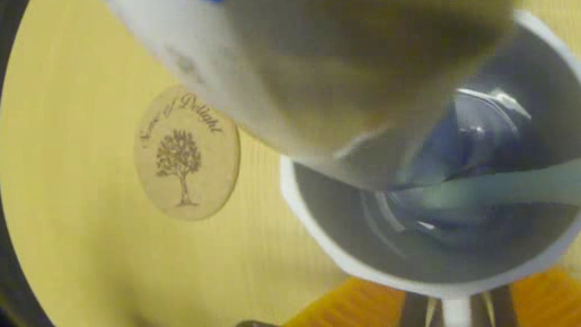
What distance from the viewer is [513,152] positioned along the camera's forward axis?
107mm

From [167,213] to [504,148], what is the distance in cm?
18.4

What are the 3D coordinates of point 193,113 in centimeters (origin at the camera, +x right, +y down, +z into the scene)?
(-5.8, -2.8, 20.2)

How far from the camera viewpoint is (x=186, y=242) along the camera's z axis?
19.9 cm

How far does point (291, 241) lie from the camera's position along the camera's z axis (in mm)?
171

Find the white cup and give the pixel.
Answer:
(443, 175)

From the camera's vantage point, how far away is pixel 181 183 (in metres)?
0.203

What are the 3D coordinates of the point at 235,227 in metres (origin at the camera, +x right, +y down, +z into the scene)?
(-0.031, 0.037, 0.185)

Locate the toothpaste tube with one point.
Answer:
[280, 5]

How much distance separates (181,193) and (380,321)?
0.141m

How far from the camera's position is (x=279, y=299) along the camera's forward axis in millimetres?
173

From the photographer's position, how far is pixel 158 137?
214 mm

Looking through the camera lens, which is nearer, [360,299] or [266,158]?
[360,299]

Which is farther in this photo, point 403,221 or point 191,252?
point 191,252

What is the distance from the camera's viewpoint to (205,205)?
193 mm

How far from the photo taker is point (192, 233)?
0.197 m

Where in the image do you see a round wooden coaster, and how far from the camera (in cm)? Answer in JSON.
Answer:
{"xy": [185, 152], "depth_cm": 20.2}

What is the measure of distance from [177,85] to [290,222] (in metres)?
0.113

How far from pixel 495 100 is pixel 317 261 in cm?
11.3
